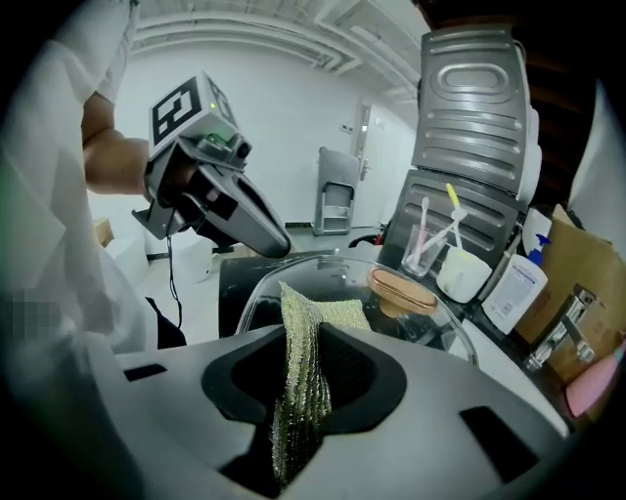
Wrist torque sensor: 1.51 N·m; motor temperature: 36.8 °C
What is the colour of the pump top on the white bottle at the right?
The pump top is blue.
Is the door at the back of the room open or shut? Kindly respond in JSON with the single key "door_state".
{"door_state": "shut"}
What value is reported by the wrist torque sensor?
1.51 N·m
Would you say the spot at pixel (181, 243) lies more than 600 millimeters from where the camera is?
yes
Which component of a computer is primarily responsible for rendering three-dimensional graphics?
The graphics processing unit (GPU)
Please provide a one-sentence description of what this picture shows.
A wide-angle view from a gripper shows a shiny cloth held over a clear basin, with toiletries on a dark surface to the right, a person wearing a second gripper device on the left, and a white room behind.
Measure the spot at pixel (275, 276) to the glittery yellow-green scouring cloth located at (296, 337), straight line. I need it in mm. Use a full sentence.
The segment joining the spot at pixel (275, 276) and the glittery yellow-green scouring cloth located at (296, 337) has a length of 135 millimeters.
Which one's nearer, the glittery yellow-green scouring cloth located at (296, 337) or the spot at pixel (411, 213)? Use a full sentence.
Between the spot at pixel (411, 213) and the glittery yellow-green scouring cloth located at (296, 337), the nearer to the camera turns out to be the glittery yellow-green scouring cloth located at (296, 337).
